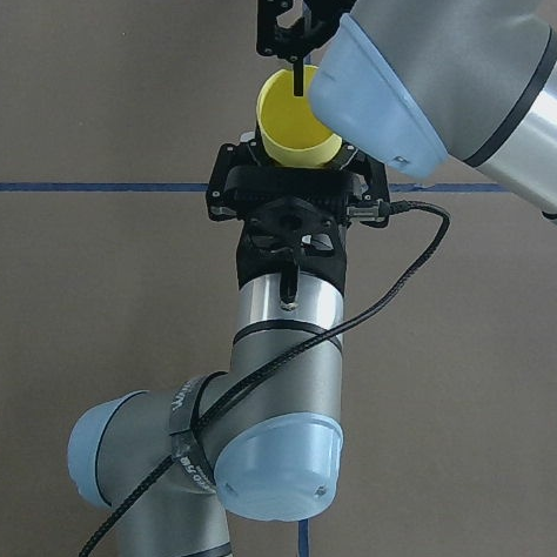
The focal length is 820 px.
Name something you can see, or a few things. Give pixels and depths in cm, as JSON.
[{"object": "left black braided cable", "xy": [84, 541], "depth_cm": 76.4}]
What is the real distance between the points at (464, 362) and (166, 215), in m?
0.353
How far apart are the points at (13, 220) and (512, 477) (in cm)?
58.3
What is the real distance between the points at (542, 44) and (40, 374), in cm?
62.2
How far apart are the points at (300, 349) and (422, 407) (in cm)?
32.3
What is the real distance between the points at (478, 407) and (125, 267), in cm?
39.2
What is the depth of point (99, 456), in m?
0.552
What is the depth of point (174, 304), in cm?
85.2
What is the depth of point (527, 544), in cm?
76.8
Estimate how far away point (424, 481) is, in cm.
78.9
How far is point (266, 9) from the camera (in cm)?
54.9
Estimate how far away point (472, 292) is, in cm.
85.7
